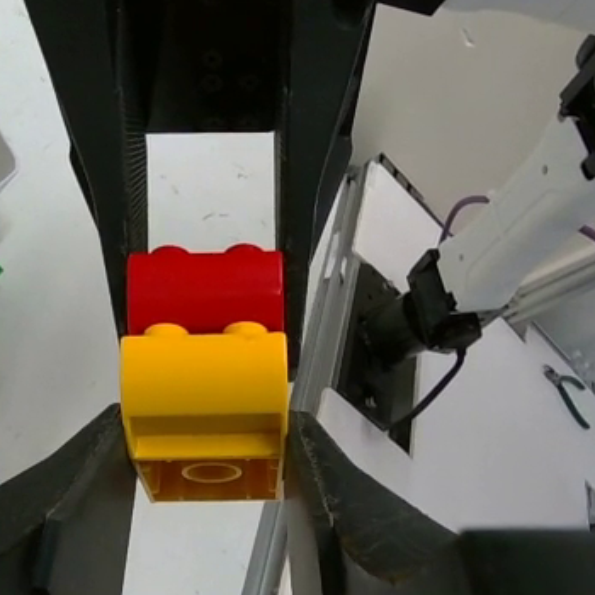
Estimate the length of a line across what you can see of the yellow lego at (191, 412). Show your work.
Actual size ~ 3.2 cm
Edge pixels: (123, 414), (288, 410)
Apparent size = sqrt((288 - 123)**2 + (414 - 410)**2) = 165 px
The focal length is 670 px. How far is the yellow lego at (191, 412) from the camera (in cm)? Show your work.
Distance = focal length * actual size / apparent size = 670 * 3.2 / 165 = 13.0 cm
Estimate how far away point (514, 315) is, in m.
0.979
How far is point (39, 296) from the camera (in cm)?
46.6
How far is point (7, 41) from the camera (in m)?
0.539
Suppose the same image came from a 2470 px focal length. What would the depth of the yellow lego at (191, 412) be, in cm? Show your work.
Distance = focal length * actual size / apparent size = 2470 * 3.2 / 165 = 47.9 cm
